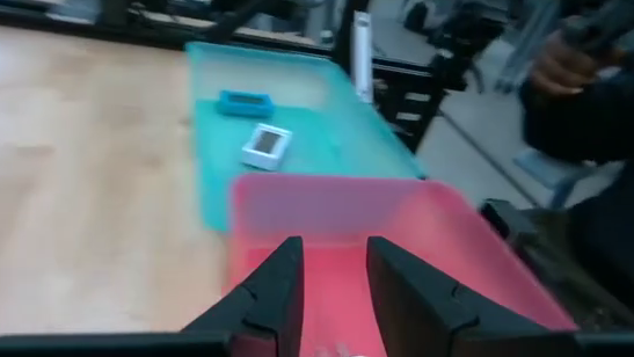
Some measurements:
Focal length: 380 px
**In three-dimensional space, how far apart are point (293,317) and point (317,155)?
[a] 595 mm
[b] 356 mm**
b

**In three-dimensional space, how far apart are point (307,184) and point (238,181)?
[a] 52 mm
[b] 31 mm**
a

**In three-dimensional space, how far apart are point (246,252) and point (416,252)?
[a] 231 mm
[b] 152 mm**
b

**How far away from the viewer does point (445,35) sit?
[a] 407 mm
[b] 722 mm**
b

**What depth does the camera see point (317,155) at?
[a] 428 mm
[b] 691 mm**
a

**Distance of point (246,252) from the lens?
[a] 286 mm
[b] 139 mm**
a

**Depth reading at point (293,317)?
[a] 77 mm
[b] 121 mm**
a

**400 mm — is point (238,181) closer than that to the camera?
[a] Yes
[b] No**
a

